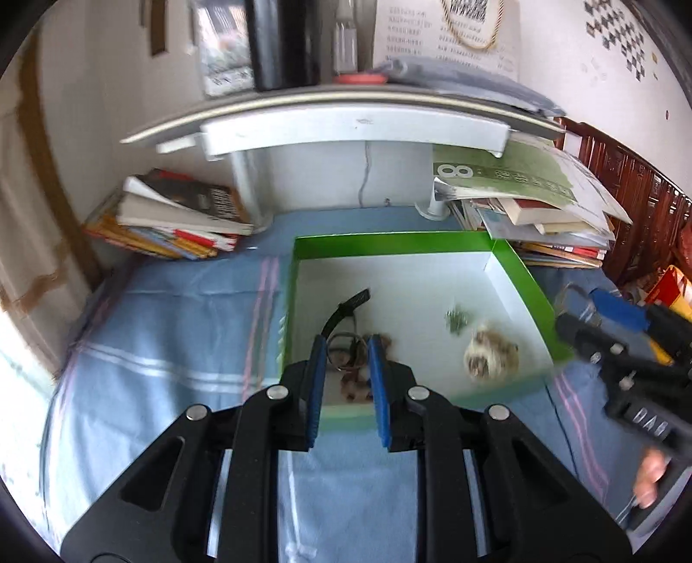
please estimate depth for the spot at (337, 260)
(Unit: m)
0.33 meters
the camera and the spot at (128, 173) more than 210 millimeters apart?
yes
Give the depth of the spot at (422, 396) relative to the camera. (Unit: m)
0.08 meters
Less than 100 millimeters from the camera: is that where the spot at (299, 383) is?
yes
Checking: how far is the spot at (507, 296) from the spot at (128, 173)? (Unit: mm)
722 millimeters
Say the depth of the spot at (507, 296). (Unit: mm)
306 millimeters
